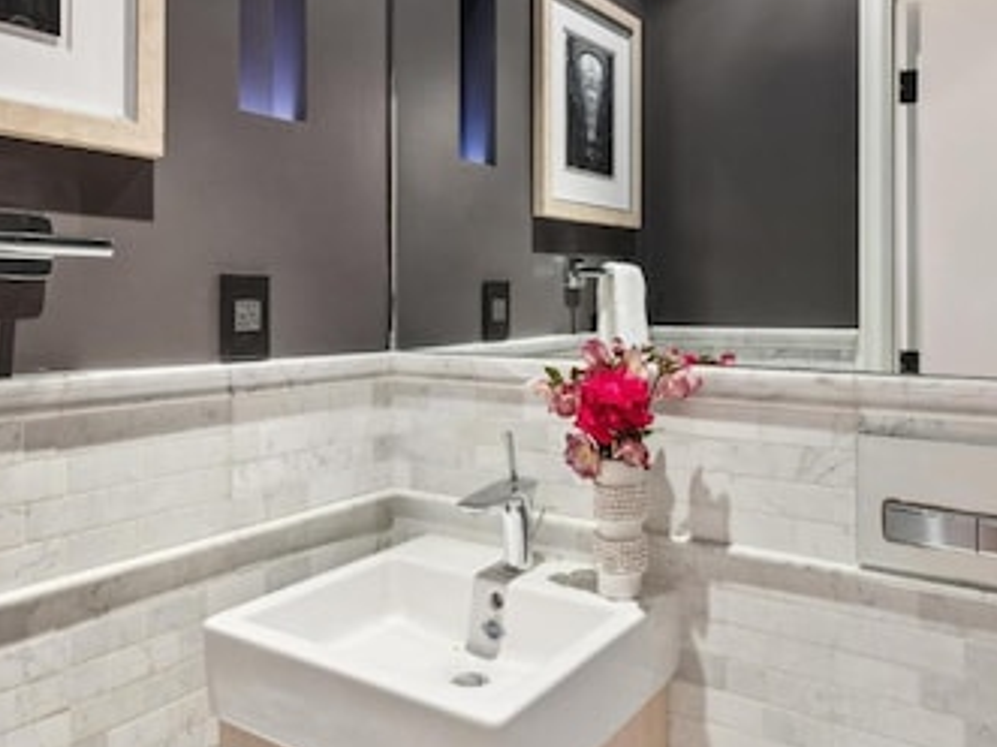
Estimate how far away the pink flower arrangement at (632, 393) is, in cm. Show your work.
Endpoints: (546, 368), (726, 367)
Physical size ≈ 26.0 cm
Apparent size = √((726 − 546)² + (368 − 367)²) = 180 px
Focal length ≈ 820 px
Distance from the camera = focal length × physical size / apparent size = 820 × 26.0 / 180 = 118.4 cm
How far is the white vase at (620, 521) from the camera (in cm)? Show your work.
Endpoints: (620, 461), (620, 600)
Physical size ≈ 20.3 cm
Apparent size = 600 − 461 = 139 px
Distance from the camera = focal length × physical size / apparent size = 820 × 20.3 / 139 = 119.8 cm
